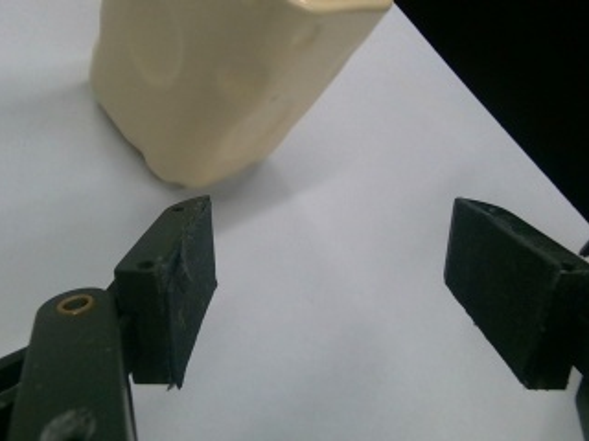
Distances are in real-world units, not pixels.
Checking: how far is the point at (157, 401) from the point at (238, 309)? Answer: 5.1 centimeters
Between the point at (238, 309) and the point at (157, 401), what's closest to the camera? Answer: the point at (157, 401)
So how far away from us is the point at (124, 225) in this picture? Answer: 17.2 centimeters
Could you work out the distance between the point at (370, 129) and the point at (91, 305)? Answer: 28.4 centimeters
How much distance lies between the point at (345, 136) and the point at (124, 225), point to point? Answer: 18.0 centimeters
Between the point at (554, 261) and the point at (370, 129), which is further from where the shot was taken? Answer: the point at (370, 129)
